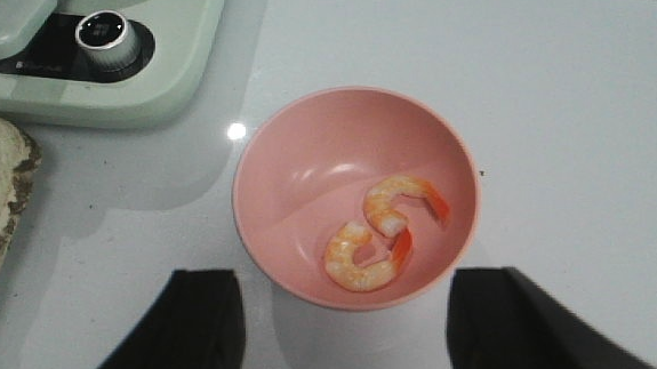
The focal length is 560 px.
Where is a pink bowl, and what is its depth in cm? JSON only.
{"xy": [311, 161], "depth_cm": 35.3}
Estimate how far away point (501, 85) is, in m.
0.409
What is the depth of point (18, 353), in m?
0.327
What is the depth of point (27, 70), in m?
0.350
